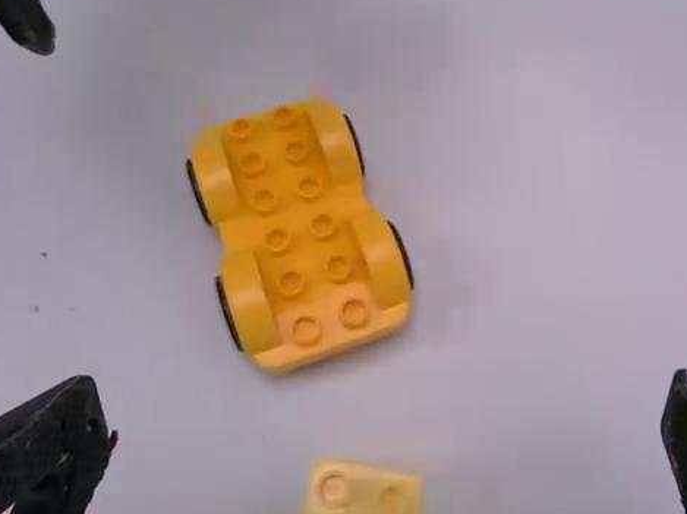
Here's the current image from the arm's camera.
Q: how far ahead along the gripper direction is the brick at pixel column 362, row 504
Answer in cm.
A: 3.3
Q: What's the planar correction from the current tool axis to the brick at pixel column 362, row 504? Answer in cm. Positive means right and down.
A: [-0.6, 7.1]
